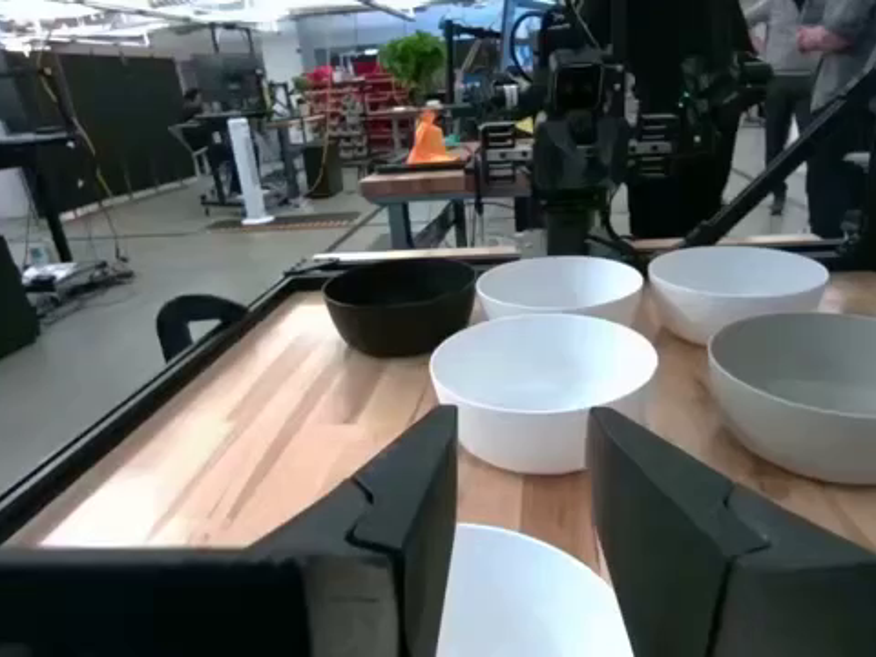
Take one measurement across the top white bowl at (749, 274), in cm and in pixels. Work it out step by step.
True span ≈ 15.8 cm
Edges: (657, 307), (810, 259)
Span in the image = √((810 - 657)² + (307 - 259)²) = 160 px
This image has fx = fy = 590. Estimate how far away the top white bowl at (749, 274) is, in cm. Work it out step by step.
Depth = focal length · true span / span in the image = 590 · 15.8 / 160 = 58.3 cm
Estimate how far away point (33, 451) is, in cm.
216.2
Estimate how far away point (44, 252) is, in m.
4.111
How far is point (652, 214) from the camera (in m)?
0.725
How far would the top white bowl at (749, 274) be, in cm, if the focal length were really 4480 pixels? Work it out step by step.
Depth = focal length · true span / span in the image = 4480 · 15.8 / 160 = 442.4 cm
